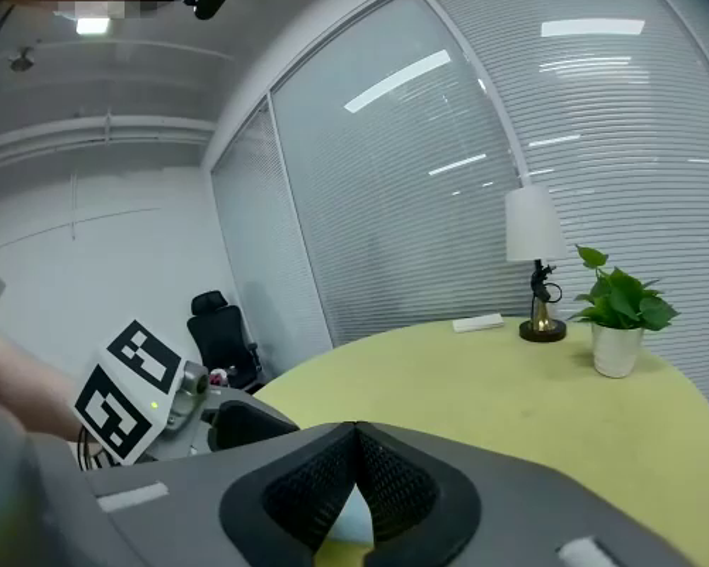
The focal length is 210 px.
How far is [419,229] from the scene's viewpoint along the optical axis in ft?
2.81

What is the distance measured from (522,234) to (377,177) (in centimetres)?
67.1

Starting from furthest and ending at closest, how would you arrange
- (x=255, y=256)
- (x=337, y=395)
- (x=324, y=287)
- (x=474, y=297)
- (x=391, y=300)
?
(x=255, y=256) > (x=324, y=287) > (x=391, y=300) > (x=474, y=297) > (x=337, y=395)

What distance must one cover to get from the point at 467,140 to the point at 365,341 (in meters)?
0.86

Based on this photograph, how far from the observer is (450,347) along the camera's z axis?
561 millimetres

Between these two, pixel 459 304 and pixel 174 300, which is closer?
pixel 459 304

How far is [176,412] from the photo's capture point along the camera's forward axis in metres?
0.13

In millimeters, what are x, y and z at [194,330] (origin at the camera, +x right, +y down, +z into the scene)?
(-1499, 400, 1702)

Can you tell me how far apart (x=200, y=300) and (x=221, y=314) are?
0.24 metres

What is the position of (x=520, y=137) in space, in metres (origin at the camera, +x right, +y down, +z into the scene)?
(0.558, -0.520, 0.563)

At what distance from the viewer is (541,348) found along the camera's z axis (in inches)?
15.73

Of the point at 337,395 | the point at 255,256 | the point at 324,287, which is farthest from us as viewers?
the point at 255,256

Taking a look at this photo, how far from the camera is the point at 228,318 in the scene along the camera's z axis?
6.079ft

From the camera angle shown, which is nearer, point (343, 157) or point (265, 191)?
point (343, 157)

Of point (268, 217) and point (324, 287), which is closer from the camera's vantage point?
point (324, 287)

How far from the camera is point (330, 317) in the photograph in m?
1.26

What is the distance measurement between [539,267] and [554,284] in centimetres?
5.8

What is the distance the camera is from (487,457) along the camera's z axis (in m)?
0.06

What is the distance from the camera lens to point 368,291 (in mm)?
1062

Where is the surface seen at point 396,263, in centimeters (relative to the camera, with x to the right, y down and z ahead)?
(18.8, -9.0, 94.3)

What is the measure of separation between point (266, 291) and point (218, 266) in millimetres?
782

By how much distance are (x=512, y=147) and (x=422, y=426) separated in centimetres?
88.2

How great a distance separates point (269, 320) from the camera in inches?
66.96
